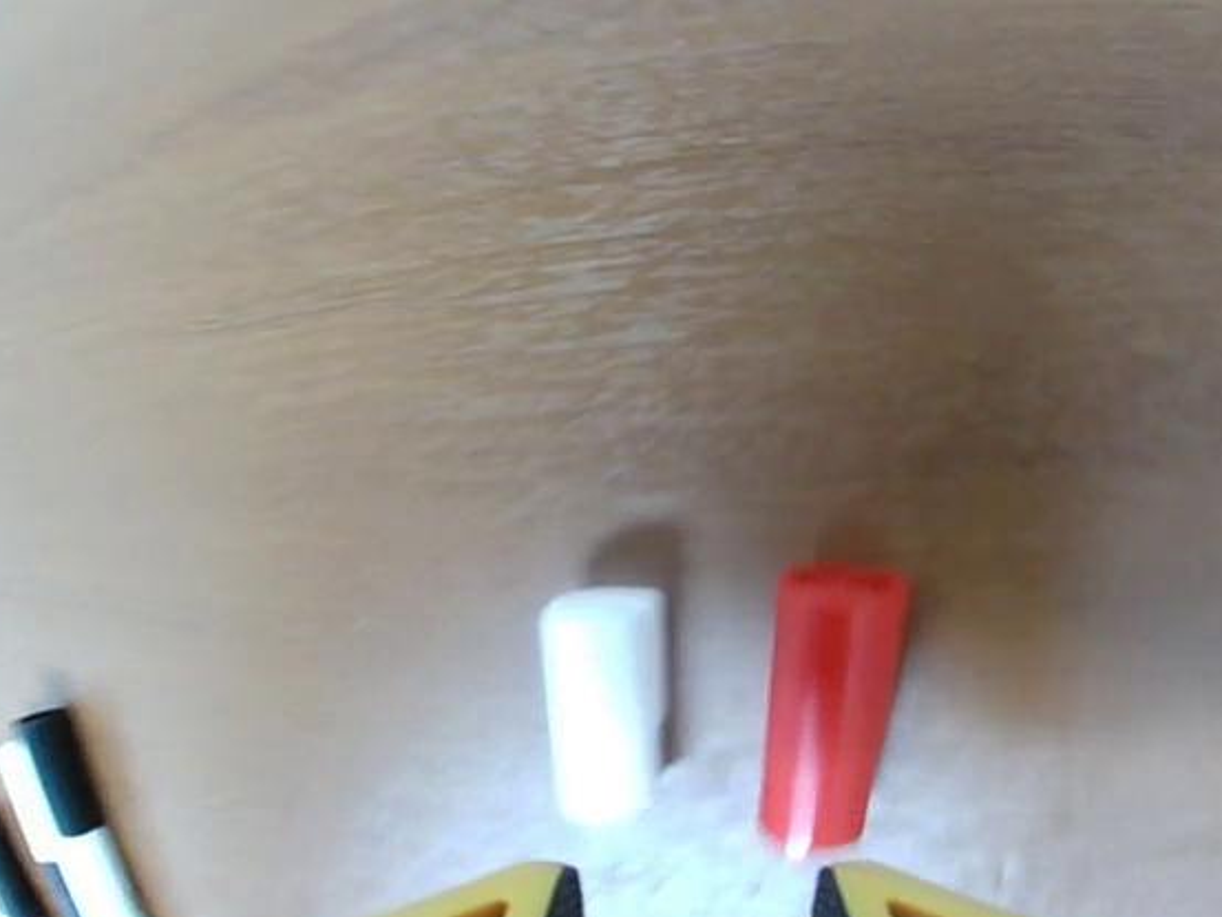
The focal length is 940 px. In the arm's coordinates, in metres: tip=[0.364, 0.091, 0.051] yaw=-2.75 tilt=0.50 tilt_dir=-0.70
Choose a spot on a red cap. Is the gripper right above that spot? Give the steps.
Red cap: pixel (834, 732)
Where the gripper would land: (793, 770)
Gap right in the image: about 0.005 m
Gap up in the image: about 0.005 m
Image right, in the arm's axes = (cos(yaw), sin(yaw)) = (cos(-2.75), sin(-2.75)) = (-0.924, -0.382)
Image up, in the arm's axes = (-sin(yaw), cos(yaw)) = (0.382, -0.924)
Move = gap right * image right + gap up * image up = 0.005 * (-0.924, -0.382) + 0.005 * (0.382, -0.924) = (-0.003, -0.007) m
Goal = tip + move = (0.364, 0.091) + (-0.003, -0.007) = (0.361, 0.084) m
Length of the move = sqrt((-0.003)^2 + (-0.007)^2) = 0.008 m
Lined up (within 0.02 m)? 0.008 < 0.02, so yes
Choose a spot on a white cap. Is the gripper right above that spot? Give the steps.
White cap: pixel (604, 703)
Where the gripper would land: (793, 770)
Gap right in the image: about -0.027 m
Gap up in the image: about 0.007 m
Image right, in the arm's axes = (cos(yaw), sin(yaw)) = (cos(-2.75), sin(-2.75)) = (-0.924, -0.382)
Image up, in the arm's axes = (-sin(yaw), cos(yaw)) = (0.382, -0.924)
Move = gap right * image right + gap up * image up = -0.027 * (-0.924, -0.382) + 0.007 * (0.382, -0.924) = (0.028, 0.004) m
Goal = tip + move = (0.364, 0.091) + (0.028, 0.004) = (0.392, 0.095) m
Length of the move = sqrt(0.028^2 + 0.004^2) = 0.028 m
Lined up (within 0.02 m)? 0.028 >= 0.02, so no
